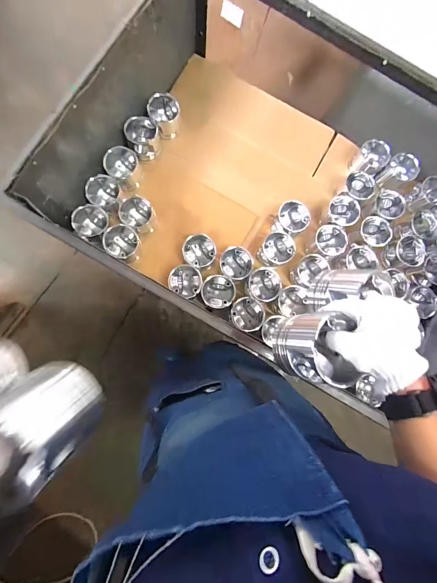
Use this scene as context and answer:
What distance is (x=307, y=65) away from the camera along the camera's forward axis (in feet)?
3.822

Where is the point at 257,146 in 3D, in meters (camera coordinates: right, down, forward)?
(0.132, -0.498, 0.972)

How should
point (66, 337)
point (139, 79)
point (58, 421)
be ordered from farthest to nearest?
1. point (66, 337)
2. point (139, 79)
3. point (58, 421)

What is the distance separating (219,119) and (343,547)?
107.7cm

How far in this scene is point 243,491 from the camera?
21.1cm

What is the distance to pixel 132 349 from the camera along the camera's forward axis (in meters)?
1.289

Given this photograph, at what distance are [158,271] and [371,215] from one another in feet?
2.199

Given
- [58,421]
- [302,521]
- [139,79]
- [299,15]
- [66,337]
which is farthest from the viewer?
[66,337]

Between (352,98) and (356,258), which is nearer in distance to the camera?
(356,258)

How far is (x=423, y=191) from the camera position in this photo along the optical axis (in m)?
0.892

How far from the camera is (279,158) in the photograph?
96.6 cm

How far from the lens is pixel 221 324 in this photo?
57.9cm

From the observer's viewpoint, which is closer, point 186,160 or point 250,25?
point 186,160

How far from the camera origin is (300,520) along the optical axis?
18.2cm

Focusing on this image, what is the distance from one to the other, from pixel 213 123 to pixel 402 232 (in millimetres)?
715

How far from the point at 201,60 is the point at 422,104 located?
0.685 m

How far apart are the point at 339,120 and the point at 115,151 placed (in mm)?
978

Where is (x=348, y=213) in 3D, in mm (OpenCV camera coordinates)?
(400, -240, 870)

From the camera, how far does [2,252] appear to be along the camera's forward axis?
48.48 inches

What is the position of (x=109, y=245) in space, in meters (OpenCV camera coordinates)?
(-0.303, -0.129, 0.791)

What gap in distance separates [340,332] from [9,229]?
1.419 m

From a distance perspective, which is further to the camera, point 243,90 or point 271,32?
point 271,32

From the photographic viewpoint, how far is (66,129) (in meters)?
0.649
